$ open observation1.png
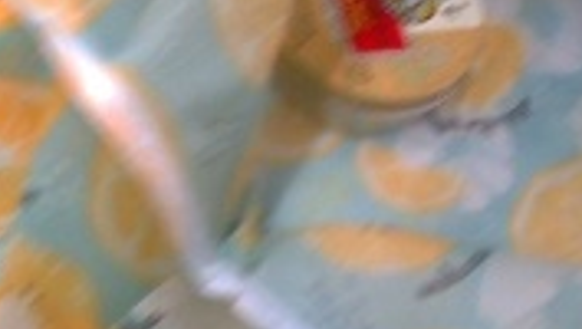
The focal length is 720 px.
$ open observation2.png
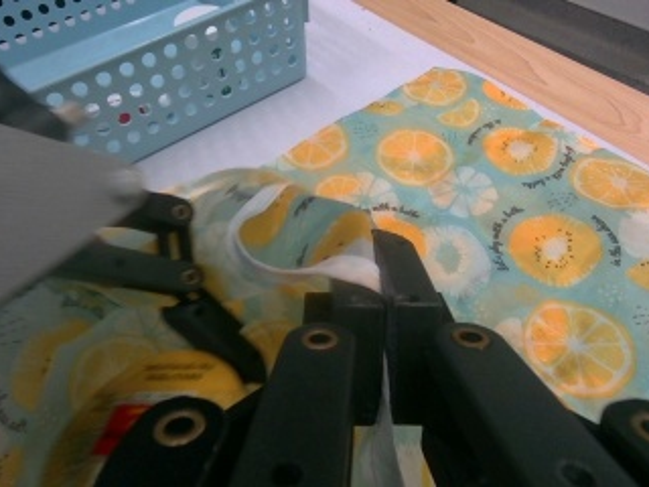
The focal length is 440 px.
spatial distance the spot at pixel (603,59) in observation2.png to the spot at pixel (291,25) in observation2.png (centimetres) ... 146.7
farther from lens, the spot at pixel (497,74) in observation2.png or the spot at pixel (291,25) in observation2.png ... spot at pixel (497,74) in observation2.png
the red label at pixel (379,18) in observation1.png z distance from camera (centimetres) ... 21.4
